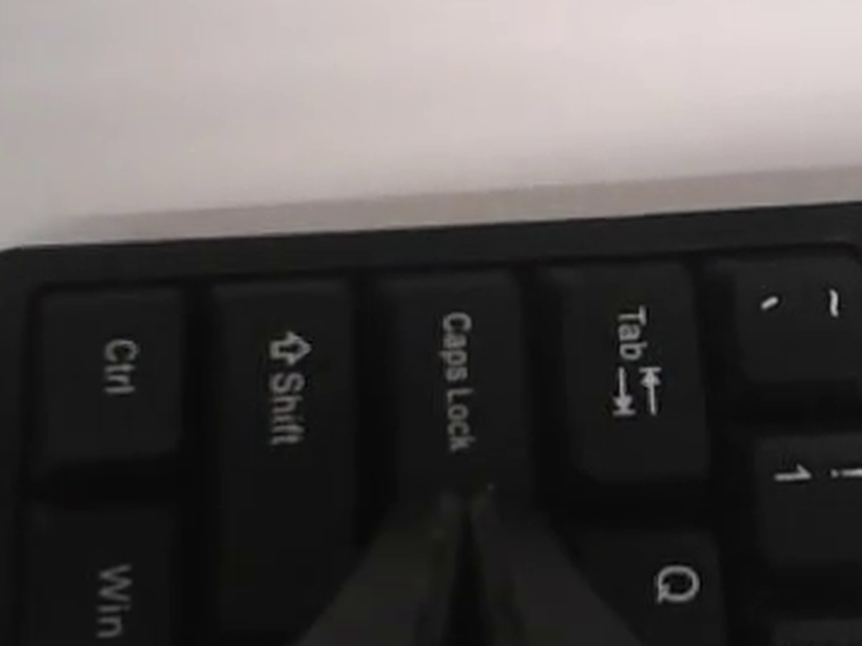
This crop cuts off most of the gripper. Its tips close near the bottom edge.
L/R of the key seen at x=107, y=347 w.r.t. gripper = Left.
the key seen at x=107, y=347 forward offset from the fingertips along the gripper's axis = 2.0 cm.
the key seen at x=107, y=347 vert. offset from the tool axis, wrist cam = Up 2.4 cm.
